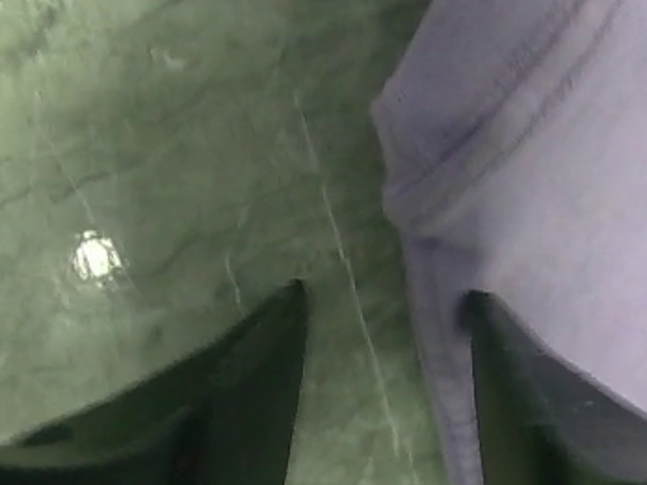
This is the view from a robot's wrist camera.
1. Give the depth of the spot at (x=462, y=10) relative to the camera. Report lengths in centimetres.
13.8 cm, roughly.
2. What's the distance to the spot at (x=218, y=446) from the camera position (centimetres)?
About 8.6 cm from the camera.
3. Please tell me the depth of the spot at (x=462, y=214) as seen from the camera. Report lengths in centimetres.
The spot at (x=462, y=214) sits about 15.4 cm away.
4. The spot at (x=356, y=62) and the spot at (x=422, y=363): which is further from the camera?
It's the spot at (x=422, y=363).
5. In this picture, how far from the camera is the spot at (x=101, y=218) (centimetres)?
The depth is 14.3 cm.
